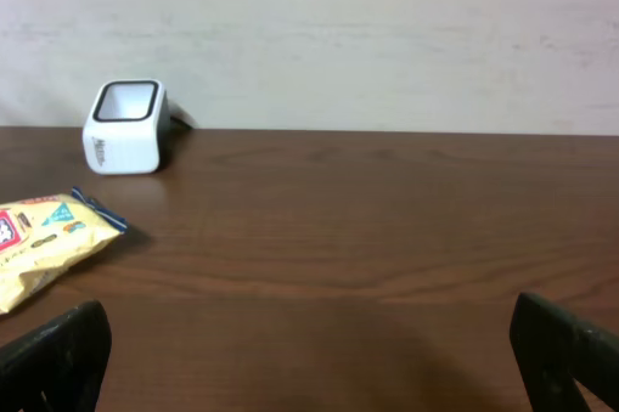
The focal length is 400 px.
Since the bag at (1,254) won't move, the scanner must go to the left in the image to meet it.
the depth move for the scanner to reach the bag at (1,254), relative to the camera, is closer
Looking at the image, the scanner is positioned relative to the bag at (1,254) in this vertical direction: up.
